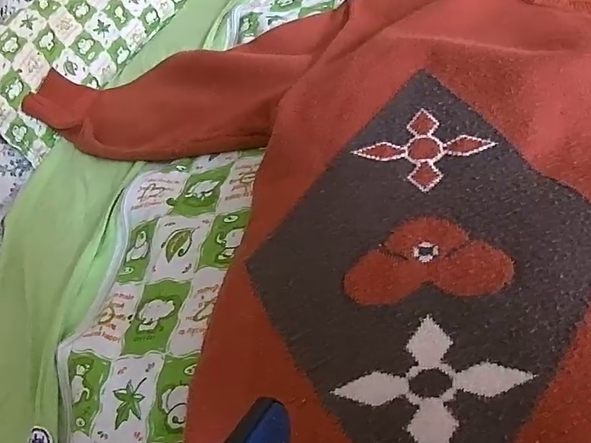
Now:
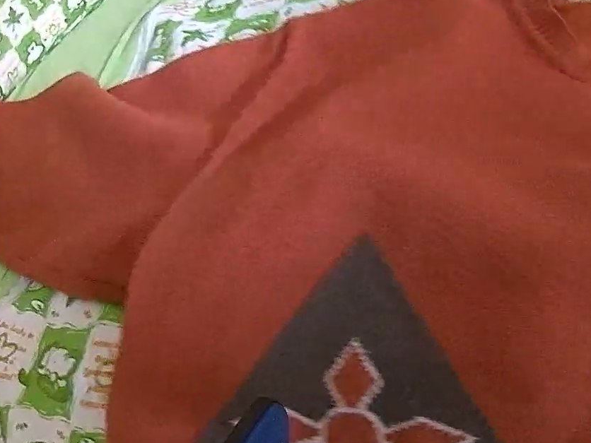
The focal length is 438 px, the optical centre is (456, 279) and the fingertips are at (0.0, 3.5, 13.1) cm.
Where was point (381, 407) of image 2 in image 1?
[439, 134]
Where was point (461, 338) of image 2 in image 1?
[484, 103]
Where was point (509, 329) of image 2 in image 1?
[512, 100]
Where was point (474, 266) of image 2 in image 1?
[488, 74]
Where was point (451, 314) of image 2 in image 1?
[477, 94]
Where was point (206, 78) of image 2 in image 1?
[294, 37]
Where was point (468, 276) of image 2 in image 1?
[485, 79]
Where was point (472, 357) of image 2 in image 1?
[492, 111]
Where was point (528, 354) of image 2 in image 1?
[527, 111]
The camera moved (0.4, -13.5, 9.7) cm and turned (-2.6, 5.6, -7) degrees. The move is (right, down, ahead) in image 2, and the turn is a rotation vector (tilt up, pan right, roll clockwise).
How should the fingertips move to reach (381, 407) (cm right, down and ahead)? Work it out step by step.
Match in image 1: (439, 134)
Lens distortion: small
Corrected for the turn = (439, 134) rotated by (2.6, -5.6, 7) degrees = (415, 107)
Disparity in y = 107 - 407 = -300 px
Pixels from centre = 107 - 279 = -172 px
Depth = (focal length * move down - pixels from centre * move ahead) / disparity = (438 * (-13.5) - (-172) * 9.7) / (-300) = (-5913 - (-1668.4)) / (-300) = -4244.6 / (-300) = 14.1 cm
Right of the camera ≈ -2.5 cm
Down from the camera ≈ 4.3 cm
From the fingertips = (right, down, depth) - fingertips = (-2.5, 4.3, 14.1) - (0.0, 3.5, 13.1) = (-2.5, 0.8, 1.0) cm
Would the fingertips close on that exact spot? maybe
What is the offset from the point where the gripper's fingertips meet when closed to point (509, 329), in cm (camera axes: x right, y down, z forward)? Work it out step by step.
Match in image 1: (512, 100)
Lens distortion: too large to triangulate
Depth ≈ 14.1 cm
Right of the camera = (x - centre x) * depth / focal length = (509 - 456) * 14.1 / 438 = 1.7 cm
Down from the camera = (y - centre y) * depth / focal length = (329 - 279) * 14.1 / 438 = 1.6 cm
From the fingertips = (right, down, depth) - fingertips = (1.7, 1.6, 14.1) - (0.0, 3.5, 13.1) = (1.7, -1.9, 1.0) cm
Would the fingertips close on that exact spot? maybe
